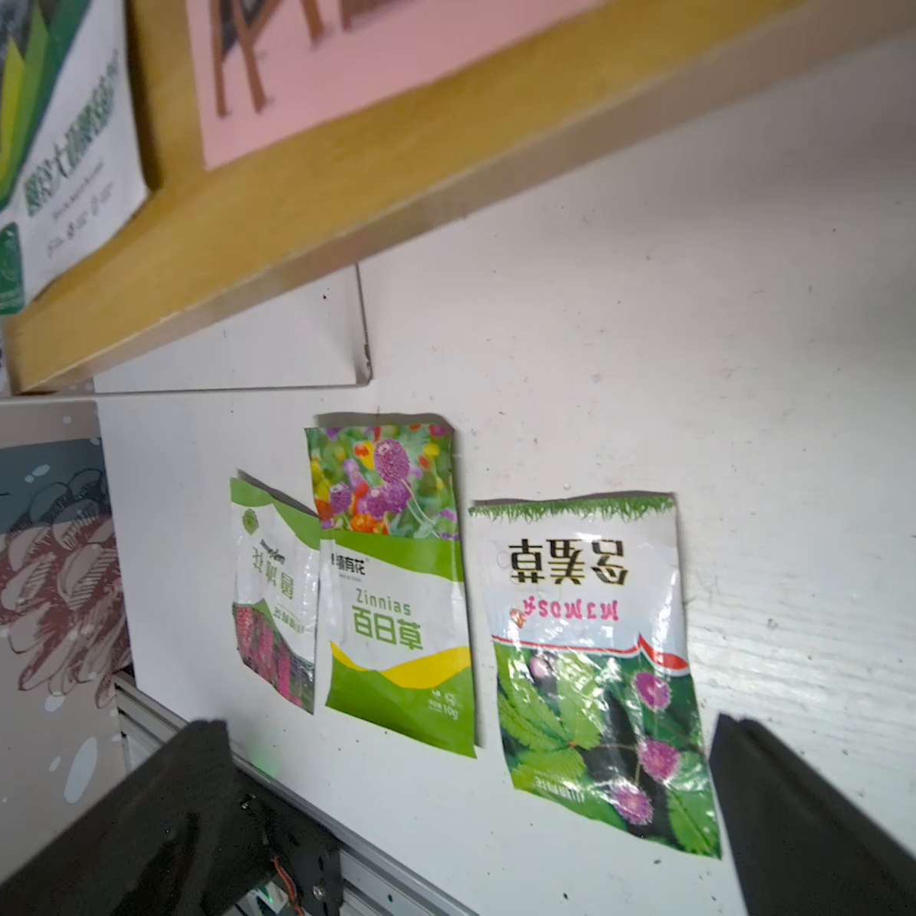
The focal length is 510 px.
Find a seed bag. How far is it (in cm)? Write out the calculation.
Location: (575, 564)
Endpoints: (567, 500), (611, 825)
Span in pixels = sqrt((611 - 567)^2 + (825 - 500)^2) = 328 px
Physical span ≈ 14.7 cm
Distance from the camera = focal length * physical span / span in pixels = 510 * 14.7 / 328 = 22.9 cm
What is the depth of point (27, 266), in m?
0.15
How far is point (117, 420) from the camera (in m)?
0.53
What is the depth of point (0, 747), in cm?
55.6
